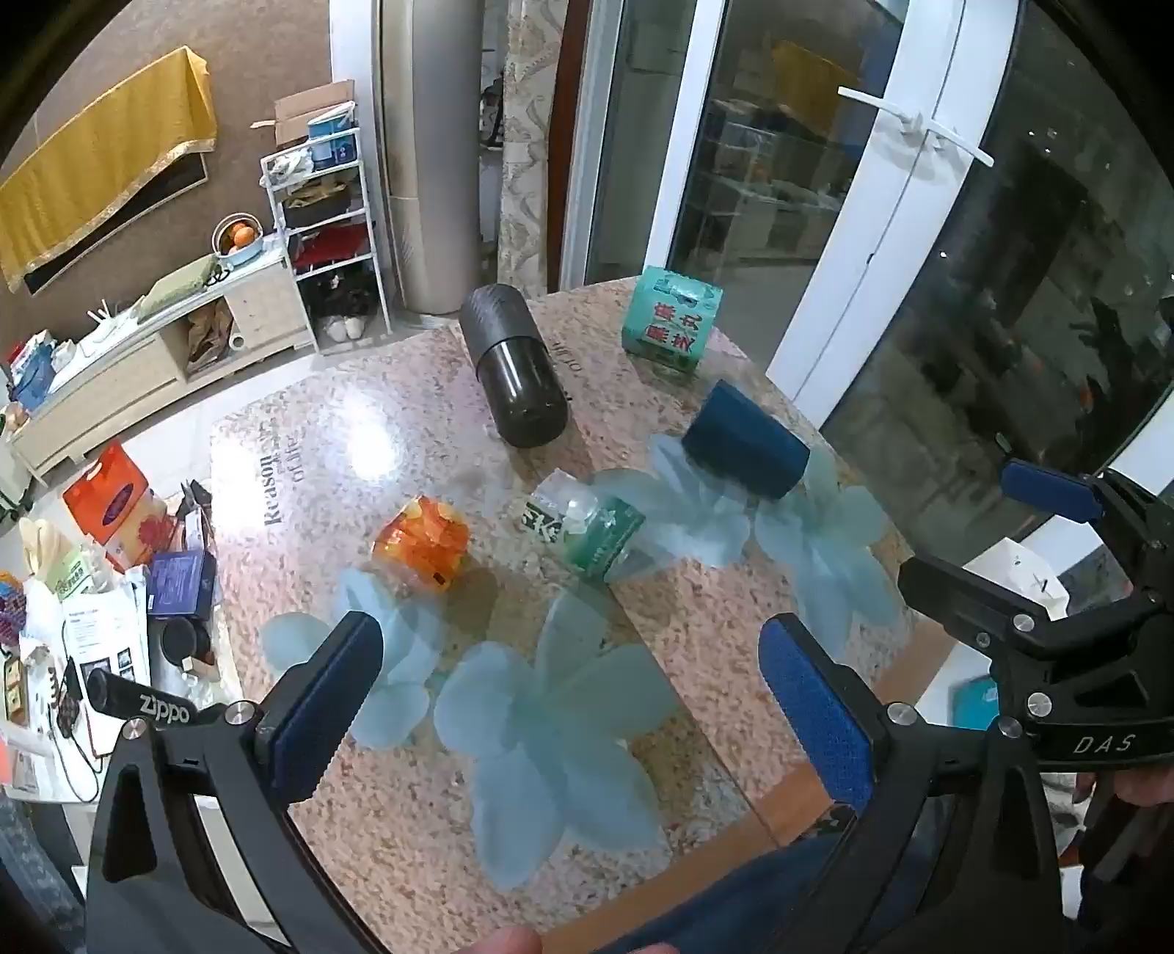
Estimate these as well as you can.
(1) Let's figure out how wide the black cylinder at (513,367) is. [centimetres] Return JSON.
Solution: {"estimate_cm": 7.1}
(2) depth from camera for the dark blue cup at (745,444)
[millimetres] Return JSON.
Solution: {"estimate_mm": 390}
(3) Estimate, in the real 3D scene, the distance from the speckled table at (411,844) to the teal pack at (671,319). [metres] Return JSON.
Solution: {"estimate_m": 0.530}
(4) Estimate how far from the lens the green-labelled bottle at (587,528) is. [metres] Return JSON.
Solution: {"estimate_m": 0.323}
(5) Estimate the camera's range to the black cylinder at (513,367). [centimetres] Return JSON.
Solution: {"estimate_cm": 39.3}
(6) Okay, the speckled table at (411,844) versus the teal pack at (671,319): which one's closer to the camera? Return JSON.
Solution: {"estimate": "speckled table"}
